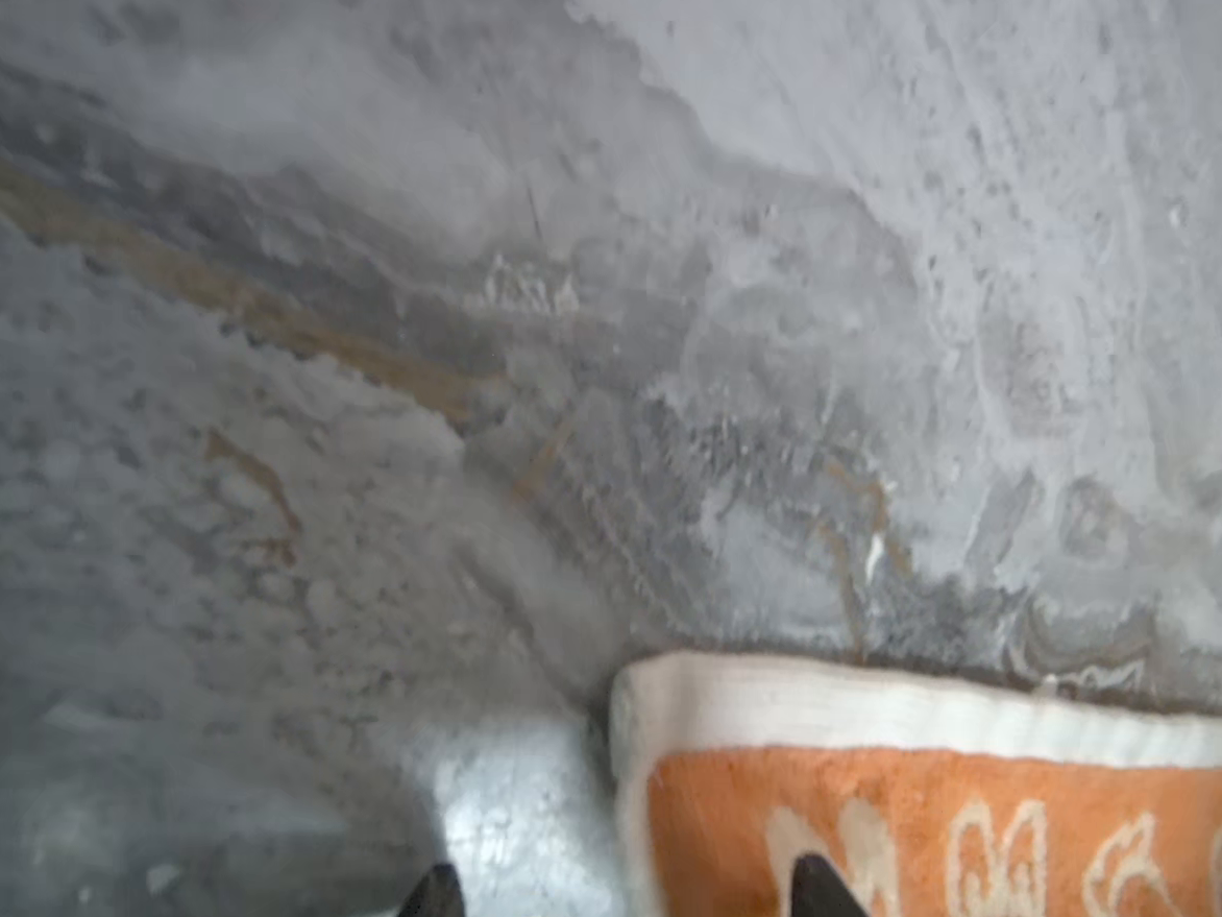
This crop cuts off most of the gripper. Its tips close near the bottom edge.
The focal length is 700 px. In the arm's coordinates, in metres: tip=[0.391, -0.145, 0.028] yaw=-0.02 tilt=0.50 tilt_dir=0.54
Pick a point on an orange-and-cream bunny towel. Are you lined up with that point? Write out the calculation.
Orange-and-cream bunny towel: pixel (1025, 829)
Going straight down, the gripper lands at: (579, 830)
Offset right in the picture: about 0.101 m
Offset up in the picture: about -0.028 m
Picture right, in the arm's axes = (cos(yaw), sin(yaw)) = (cos(-0.02), sin(-0.02)) = (1.000, -0.020)
Picture up, in the arm's axes = (-sin(yaw), cos(yaw)) = (0.020, 1.000)
Move = offset right * picture right + offset up * picture up = 0.101 * (1.000, -0.020) + (-0.028) * (0.020, 1.000) = (0.100, -0.030) m
Goal = tip + move = (0.391, -0.145) + (0.100, -0.030) = (0.491, -0.175) m
Length of the move = sqrt(0.100^2 + (-0.030)^2) = 0.104 m
Lined up (within 0.02 m)? 0.104 >= 0.02, so no
